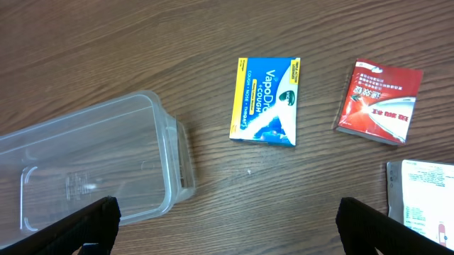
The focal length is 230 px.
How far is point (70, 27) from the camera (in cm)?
43.9
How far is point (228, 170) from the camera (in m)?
0.308
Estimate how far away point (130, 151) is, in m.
0.349
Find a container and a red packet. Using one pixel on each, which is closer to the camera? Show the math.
Container: at (108, 151), depth ≈ 35.7 cm
Red packet: at (379, 105), depth ≈ 25.8 cm
Depths: 25.8 < 35.7
Closer: red packet
